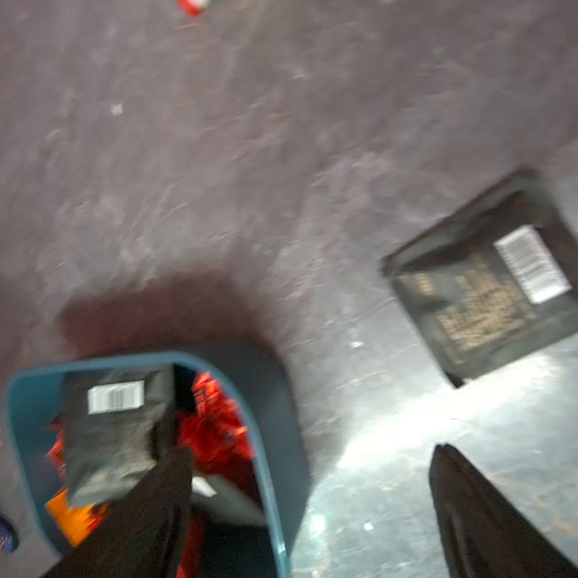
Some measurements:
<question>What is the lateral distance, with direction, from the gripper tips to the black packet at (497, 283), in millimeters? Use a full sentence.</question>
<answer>Taken left-right from the claw, the black packet at (497, 283) is located 102 millimeters to the right.</answer>
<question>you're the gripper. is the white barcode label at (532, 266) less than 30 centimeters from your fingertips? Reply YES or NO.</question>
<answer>YES</answer>
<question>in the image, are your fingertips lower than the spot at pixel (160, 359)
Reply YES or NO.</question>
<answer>YES.</answer>
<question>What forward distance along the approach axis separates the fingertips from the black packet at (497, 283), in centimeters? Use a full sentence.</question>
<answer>Projected onto the approach axis, the distance from the fingertips to the black packet at (497, 283) comes to 9.5 centimeters.</answer>
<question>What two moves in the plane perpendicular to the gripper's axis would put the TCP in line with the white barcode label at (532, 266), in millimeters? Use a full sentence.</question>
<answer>The alignment correction needed for the white barcode label at (532, 266) in the end effector's frame is 116 millimeters to the right and 20 millimeters up.</answer>
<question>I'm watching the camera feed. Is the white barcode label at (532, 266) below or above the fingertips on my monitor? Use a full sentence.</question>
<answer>In the image, the white barcode label at (532, 266) is above the fingertips.</answer>
